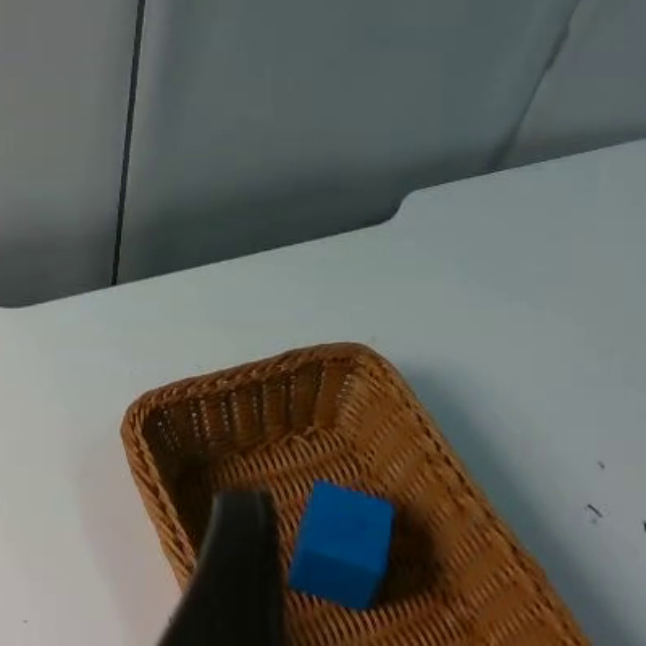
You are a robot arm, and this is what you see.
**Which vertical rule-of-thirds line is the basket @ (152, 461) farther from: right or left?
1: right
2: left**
1

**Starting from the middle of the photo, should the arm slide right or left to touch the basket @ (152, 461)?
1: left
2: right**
1

